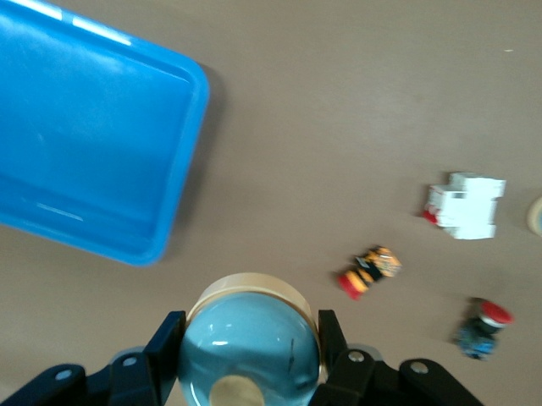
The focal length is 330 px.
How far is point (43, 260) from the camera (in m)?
0.456
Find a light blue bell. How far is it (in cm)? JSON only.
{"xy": [249, 347], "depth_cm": 12.1}
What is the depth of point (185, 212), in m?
0.431
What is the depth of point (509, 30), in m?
0.362
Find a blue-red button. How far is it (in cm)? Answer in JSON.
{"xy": [483, 326], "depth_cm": 44.1}
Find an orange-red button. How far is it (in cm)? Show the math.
Pixel: (371, 271)
Opposite edges: (341, 287), (393, 254)
Span in pixels = √((393 − 341)² + (287 − 254)²) = 62 px
True span ≈ 7.8 cm
Distance = focal length × true span / span in pixels = 330 × 7.8 / 62 = 41.5 cm
